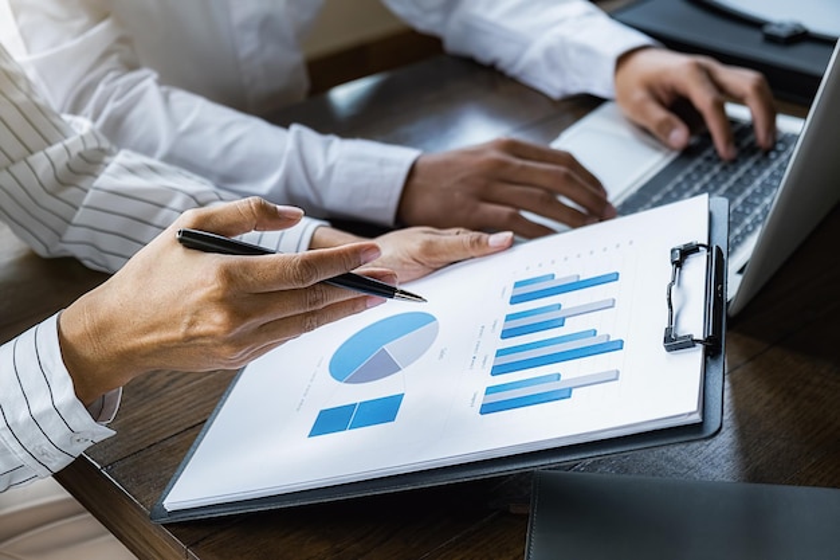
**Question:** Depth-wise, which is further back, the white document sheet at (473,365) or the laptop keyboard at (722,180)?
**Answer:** Between the white document sheet at (473,365) and the laptop keyboard at (722,180), the more distant from the lens is the laptop keyboard.

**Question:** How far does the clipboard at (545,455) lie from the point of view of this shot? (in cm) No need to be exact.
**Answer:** Measured from the camera, the clipboard at (545,455) is 73 cm away.

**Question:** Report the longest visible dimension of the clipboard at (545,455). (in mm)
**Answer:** End to end, the clipboard at (545,455) spans about 281 mm.

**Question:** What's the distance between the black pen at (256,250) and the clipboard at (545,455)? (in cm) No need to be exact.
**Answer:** The distance separating the black pen at (256,250) and the clipboard at (545,455) is roughly 18 cm.

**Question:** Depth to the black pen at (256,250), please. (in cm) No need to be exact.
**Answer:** Along the camera's viewing axis, the black pen at (256,250) is 79 cm out.

